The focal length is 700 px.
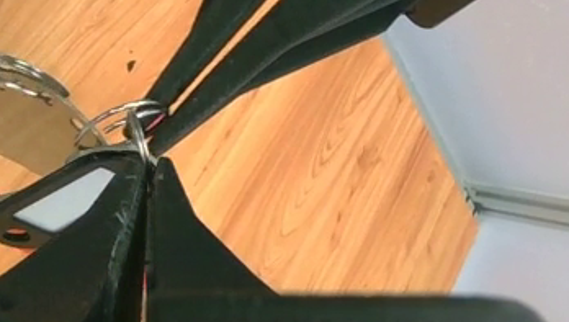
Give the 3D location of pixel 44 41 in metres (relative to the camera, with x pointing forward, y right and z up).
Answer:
(0.464, -0.166, 0.082)

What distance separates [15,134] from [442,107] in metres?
0.792

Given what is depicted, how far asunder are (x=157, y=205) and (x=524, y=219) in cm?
95.9

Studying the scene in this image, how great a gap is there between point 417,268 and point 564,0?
357 millimetres

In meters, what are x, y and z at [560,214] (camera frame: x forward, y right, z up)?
(0.972, 0.345, -0.064)

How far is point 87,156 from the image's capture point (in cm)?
15.6

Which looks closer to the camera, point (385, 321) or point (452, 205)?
point (385, 321)

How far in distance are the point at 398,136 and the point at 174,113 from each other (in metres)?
0.687

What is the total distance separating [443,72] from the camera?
0.870 meters

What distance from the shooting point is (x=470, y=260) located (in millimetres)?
995

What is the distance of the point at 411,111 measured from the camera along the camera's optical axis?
84.2 centimetres

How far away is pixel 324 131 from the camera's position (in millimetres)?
720

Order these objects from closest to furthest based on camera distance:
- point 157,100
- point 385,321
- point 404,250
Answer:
1. point 385,321
2. point 157,100
3. point 404,250

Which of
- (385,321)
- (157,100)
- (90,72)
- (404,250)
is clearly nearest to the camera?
(385,321)

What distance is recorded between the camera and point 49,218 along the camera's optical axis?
16.3cm

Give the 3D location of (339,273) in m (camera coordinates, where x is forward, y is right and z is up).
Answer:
(0.769, 0.053, -0.115)

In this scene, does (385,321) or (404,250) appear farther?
(404,250)

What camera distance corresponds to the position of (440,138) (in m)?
0.951

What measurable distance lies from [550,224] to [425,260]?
0.637ft

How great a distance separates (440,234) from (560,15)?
1.050 feet

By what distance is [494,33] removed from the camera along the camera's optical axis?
2.561 feet

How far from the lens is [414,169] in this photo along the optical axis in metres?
0.861

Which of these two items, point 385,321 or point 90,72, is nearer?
point 385,321
